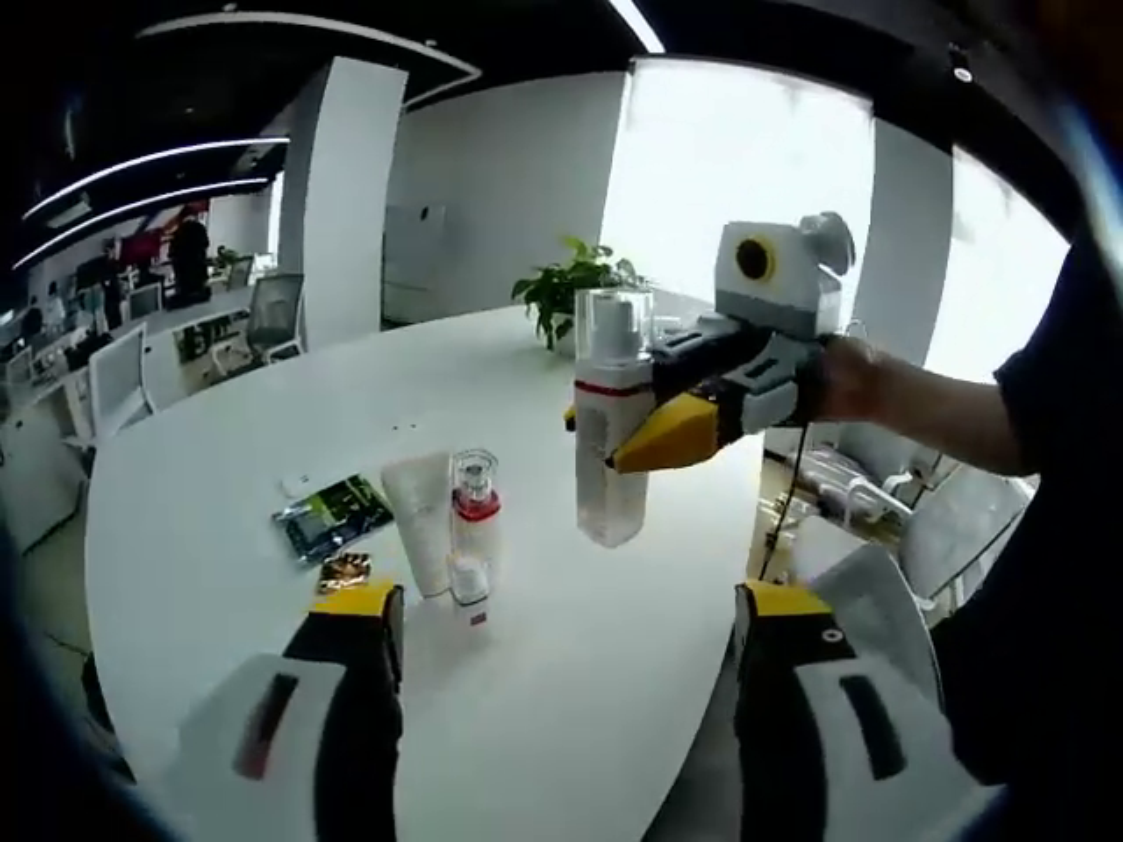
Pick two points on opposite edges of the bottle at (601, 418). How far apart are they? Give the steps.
Real size: about 2.9 cm
Endpoints: (576, 418), (644, 418)
Size in the image = 644 - 576 = 68 px
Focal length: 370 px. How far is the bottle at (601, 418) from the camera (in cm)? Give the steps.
Depth = focal length * real size / size in the image = 370 * 2.9 / 68 = 15.8 cm
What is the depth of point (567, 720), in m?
0.246
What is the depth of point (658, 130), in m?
1.910
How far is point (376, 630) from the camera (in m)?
0.077
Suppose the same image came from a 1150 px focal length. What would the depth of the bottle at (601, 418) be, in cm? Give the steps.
Depth = focal length * real size / size in the image = 1150 * 2.9 / 68 = 49.0 cm
